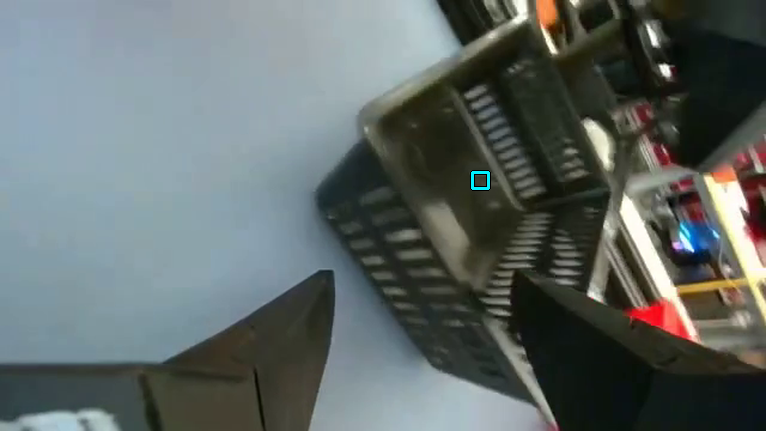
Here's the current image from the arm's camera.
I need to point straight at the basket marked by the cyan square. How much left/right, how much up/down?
1.5 inches to the right, 0.1 inches up
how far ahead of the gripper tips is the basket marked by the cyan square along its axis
about 4.0 inches
